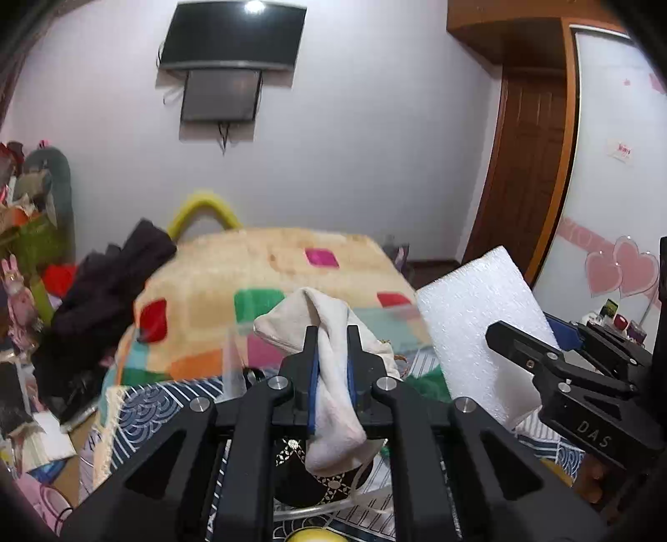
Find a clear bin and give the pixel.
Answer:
(239, 358)

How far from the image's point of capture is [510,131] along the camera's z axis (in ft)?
4.970

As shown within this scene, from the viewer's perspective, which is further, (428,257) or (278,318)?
(428,257)

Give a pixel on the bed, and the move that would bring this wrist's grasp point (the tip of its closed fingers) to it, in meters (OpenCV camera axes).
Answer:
[267, 271], offset (-0.156, -0.031, 0.455)

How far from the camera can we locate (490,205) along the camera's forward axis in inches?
72.40

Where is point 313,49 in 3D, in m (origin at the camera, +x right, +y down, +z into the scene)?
(-0.117, -1.233, 1.040)

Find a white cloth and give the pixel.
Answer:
(329, 375)

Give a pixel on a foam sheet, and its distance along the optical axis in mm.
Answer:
(475, 329), 146 mm

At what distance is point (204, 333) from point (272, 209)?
44.59 inches

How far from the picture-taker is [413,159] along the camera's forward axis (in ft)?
5.301

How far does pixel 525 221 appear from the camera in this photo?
59.99 inches

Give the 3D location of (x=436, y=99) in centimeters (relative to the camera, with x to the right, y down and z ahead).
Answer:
(73.6, -122.3, 143.7)

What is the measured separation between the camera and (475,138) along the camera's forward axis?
1708 millimetres

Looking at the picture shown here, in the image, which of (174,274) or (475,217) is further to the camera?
(475,217)

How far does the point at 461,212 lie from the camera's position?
6.687 ft

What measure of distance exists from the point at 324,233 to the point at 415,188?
1175 millimetres

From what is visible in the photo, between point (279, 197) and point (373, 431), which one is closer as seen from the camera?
point (373, 431)

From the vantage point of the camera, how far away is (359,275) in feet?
2.281

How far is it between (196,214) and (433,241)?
71.41 inches

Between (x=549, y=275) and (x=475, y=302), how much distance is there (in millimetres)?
1272

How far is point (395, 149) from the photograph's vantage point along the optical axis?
1.537m
